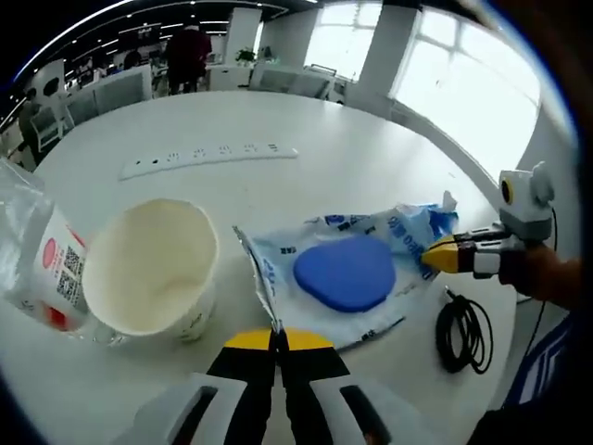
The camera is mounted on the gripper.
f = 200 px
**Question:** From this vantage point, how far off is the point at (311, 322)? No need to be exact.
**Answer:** Approximately 13 centimeters

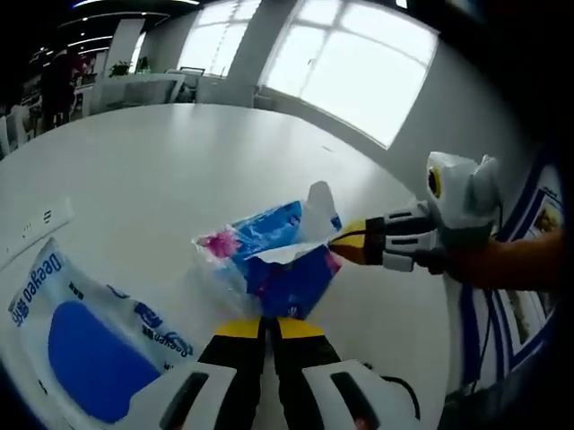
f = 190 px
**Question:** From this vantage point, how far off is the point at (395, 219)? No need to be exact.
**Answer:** Approximately 19 centimeters

